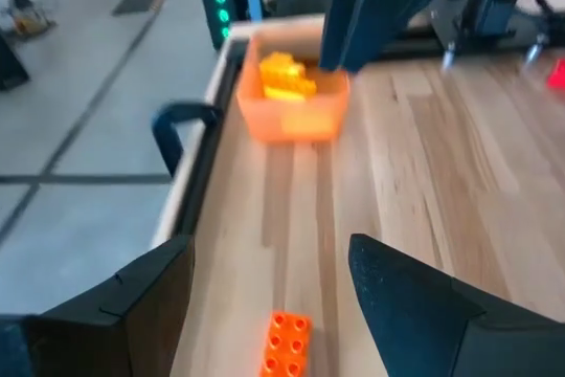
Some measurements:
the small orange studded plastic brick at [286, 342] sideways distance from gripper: right by 19 mm
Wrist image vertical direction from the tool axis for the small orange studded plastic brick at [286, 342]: down
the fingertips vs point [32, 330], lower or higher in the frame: higher
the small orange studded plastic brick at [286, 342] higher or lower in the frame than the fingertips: lower
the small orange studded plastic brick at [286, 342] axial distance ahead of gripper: 102 mm
